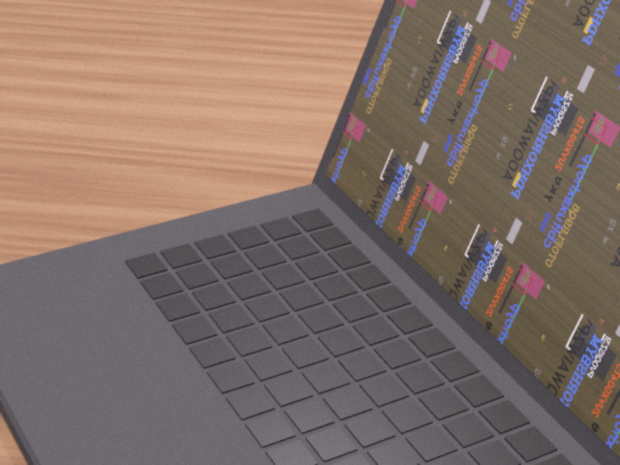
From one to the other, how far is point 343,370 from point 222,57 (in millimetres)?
341

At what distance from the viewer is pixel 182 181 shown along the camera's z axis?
0.739m

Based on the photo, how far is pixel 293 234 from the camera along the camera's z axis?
0.677 metres

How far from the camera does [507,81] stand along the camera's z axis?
604 millimetres

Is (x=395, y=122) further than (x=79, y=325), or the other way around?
(x=395, y=122)

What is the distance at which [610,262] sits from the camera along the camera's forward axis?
0.548 metres

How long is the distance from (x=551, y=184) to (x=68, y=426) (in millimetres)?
235

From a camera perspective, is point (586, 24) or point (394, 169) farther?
point (394, 169)

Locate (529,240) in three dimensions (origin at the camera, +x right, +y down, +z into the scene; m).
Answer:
(0.099, 0.004, 0.587)

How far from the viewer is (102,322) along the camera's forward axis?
61.1cm

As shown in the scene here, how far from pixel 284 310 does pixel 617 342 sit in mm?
162

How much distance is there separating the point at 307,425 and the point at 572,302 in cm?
12.6

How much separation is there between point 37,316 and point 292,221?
148 millimetres

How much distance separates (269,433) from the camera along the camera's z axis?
0.552 meters

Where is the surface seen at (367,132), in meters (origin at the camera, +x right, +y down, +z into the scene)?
(0.030, -0.053, 0.685)

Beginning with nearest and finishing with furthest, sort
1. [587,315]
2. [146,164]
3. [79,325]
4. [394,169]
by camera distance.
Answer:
[587,315]
[79,325]
[394,169]
[146,164]

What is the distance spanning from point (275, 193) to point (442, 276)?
0.401 ft

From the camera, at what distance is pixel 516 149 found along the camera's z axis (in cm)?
59.7

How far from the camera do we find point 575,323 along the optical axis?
0.561 metres

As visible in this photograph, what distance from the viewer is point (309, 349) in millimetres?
600

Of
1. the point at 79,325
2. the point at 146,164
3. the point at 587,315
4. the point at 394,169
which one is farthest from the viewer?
the point at 146,164

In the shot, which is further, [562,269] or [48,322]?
[48,322]

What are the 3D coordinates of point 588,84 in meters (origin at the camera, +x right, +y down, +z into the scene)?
(0.121, -0.064, 0.564)
